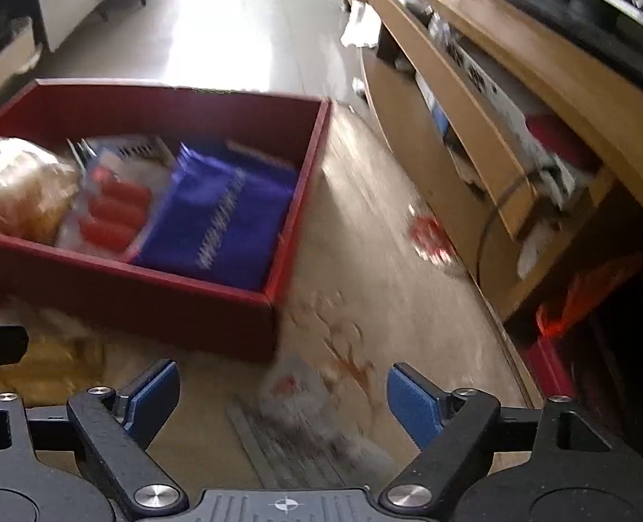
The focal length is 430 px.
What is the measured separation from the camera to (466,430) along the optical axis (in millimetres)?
76

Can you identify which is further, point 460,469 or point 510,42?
point 510,42

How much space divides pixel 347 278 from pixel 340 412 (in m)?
0.09

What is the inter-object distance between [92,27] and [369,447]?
63.75 inches

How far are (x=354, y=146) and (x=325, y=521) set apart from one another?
0.35 meters

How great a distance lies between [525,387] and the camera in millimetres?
250

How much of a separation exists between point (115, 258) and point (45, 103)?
194 millimetres

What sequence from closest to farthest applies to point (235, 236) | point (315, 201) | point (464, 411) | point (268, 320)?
point (464, 411), point (268, 320), point (235, 236), point (315, 201)

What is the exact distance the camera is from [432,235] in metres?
0.32

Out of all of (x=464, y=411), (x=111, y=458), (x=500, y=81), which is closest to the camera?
(x=111, y=458)

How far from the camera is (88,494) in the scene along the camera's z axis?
0.163 feet

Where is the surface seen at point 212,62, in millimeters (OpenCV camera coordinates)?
(-289, -549, 1057)

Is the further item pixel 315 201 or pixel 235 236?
pixel 315 201

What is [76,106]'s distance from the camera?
0.32 meters

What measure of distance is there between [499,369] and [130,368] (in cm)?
22.9

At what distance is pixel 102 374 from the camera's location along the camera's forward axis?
0.729 ft

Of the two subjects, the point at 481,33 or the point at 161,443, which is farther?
the point at 481,33

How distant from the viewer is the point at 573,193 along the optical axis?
12.67 inches

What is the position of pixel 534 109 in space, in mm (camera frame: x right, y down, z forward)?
(225, -158, 388)

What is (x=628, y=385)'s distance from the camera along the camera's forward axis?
0.32 m

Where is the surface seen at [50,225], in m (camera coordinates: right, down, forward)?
(-0.185, -0.026, 0.251)

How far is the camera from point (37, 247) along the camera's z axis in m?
0.19
